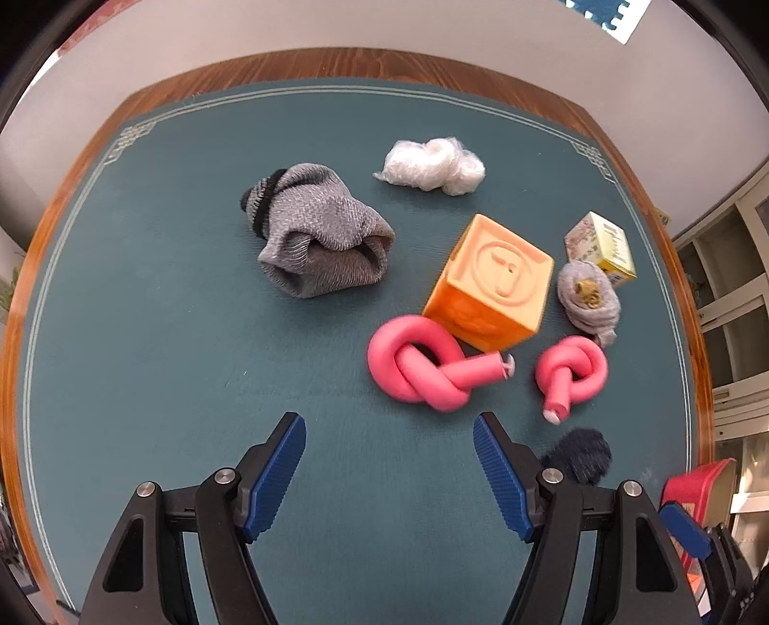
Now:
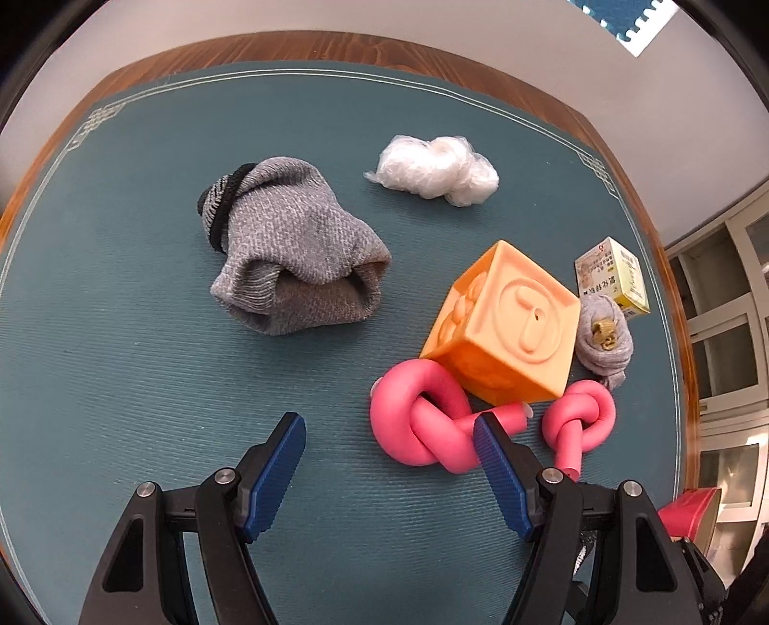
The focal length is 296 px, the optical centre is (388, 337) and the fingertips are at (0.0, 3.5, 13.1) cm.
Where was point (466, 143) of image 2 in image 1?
[456, 142]
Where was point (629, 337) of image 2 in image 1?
[614, 297]
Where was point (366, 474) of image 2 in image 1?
[372, 408]
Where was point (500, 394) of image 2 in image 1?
[489, 340]
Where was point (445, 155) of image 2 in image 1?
[437, 153]
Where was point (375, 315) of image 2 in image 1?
[384, 279]
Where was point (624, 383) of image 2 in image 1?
[615, 341]
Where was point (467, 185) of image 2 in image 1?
[458, 177]
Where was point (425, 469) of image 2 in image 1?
[418, 406]
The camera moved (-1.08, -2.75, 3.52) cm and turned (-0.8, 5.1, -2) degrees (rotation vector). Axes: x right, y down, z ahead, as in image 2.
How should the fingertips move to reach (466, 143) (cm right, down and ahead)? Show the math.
Same point in image 1: (456, 142)
Lens distortion: significant, but it mostly cancels in the depth
Corrected for the turn = (456, 142) rotated by (0.8, -5.1, 2) degrees = (436, 141)
Disparity in x = 436 − 466 = -30 px
Pixels from centre = 436 − 388 = 48 px
Depth = (focal length × move right − pixels from centre × move ahead) / disparity = (296 × (-1.08) − 48 × 3.52) / (-30) = (-319.68 − 168.96) / (-30) = -488.64 / (-30) = 16.3 cm
Right of the camera ≈ 5.3 cm
Down from the camera ≈ -13.1 cm
From the fingertips = (right, down, depth) − fingertips = (5.3, -13.1, 16.3) − (0.0, 3.5, 13.1) = (5.3, -16.6, 3.2) cm
Would the fingertips close on that exact spot? no
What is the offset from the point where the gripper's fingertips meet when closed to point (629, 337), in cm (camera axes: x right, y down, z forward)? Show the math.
Same point in image 1: (614, 297)
Lens distortion: too large to triangulate
Depth ≈ 15.6 cm
Right of the camera ≈ 16.8 cm
Down from the camera ≈ 0.0 cm
From the fingertips = (right, down, depth) − fingertips = (16.8, 0.0, 15.6) − (0.0, 3.5, 13.1) = (16.8, -3.5, 2.5) cm
Would the fingertips close on that exact spot? no
